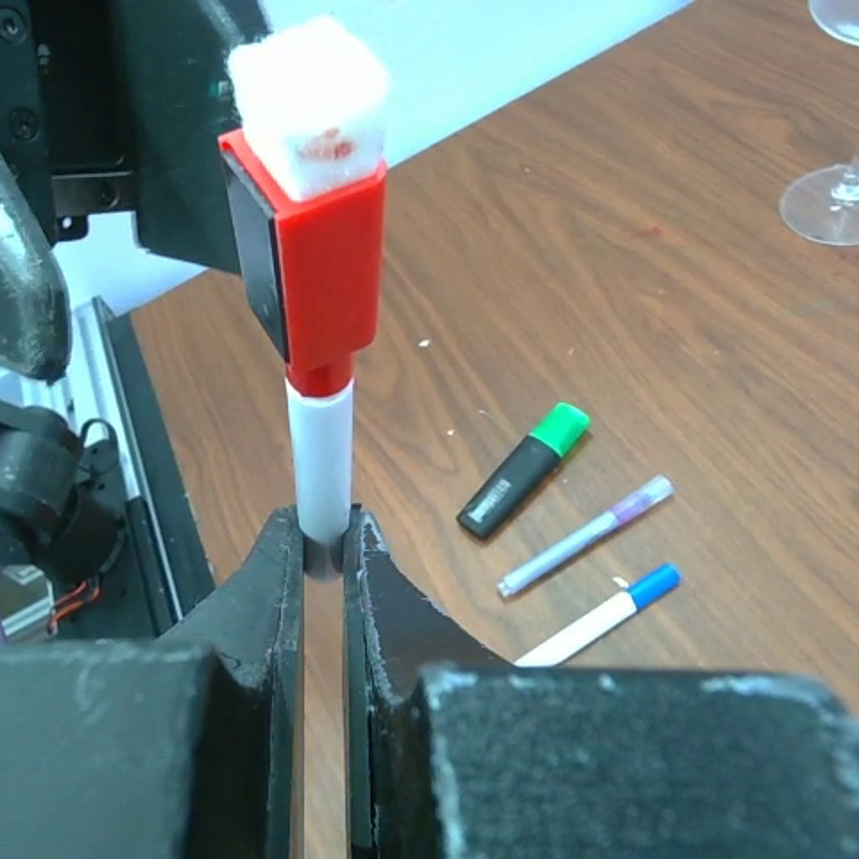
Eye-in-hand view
The true length of the black marker, not its pixel size, is 4.2 inches.
Of the blue cap and the black marker, the one in front from the camera's view is the blue cap.
Width-wise, the black marker comes in at 1.0 inches.
